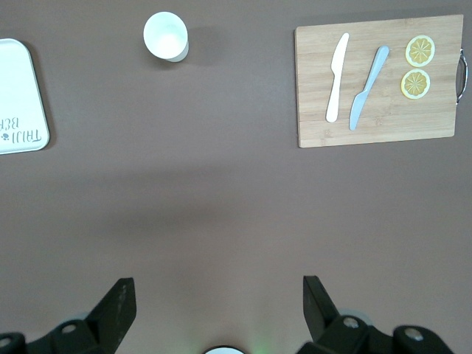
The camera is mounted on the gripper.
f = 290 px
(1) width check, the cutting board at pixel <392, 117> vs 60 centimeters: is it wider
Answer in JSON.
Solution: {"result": false}
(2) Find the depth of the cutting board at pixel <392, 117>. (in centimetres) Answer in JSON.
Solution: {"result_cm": 59.4}
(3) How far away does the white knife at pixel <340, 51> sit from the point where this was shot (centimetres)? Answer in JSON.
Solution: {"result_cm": 56.5}
